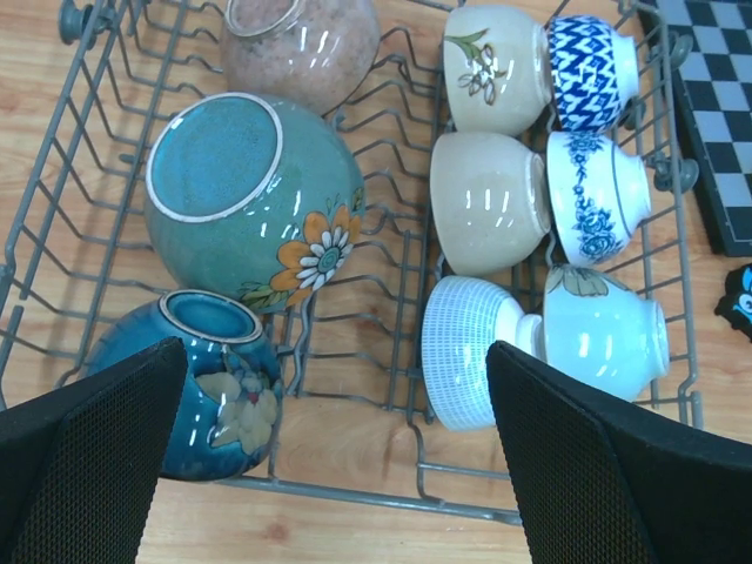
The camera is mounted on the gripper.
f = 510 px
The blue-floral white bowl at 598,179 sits 30.3 centimetres from the gripper's fingertips.
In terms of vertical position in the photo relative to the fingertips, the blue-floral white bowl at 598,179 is further up.
